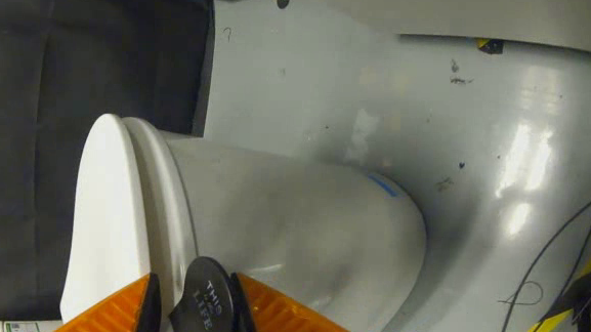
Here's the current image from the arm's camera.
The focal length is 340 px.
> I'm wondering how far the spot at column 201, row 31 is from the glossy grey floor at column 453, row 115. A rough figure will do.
94 centimetres.
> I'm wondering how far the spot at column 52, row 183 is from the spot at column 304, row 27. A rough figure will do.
90 centimetres.
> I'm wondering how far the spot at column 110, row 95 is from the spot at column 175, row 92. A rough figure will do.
23 centimetres.
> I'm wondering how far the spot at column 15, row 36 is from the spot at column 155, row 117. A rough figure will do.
56 centimetres.
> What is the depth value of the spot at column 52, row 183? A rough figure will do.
85 centimetres.
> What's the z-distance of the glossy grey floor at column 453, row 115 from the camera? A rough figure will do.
48 centimetres.
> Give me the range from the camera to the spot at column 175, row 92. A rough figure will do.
106 centimetres.
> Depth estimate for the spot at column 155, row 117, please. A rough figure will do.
103 centimetres.
